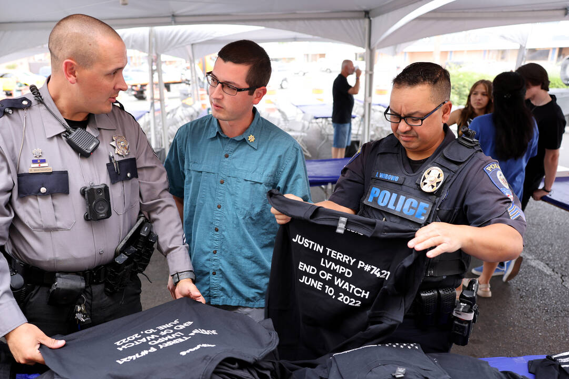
Measured along its longest side, the black-framed glasses at x=408, y=118 is about 18 centimeters.
The width across the background person in blue shirt at x=233, y=182 works out to 44 centimeters.
The police officer in black vest at x=431, y=196 has a depth from the camera of 163 centimeters.
In camera coordinates, the police officer in tan uniform at x=50, y=199 has a depth of 157 centimeters.
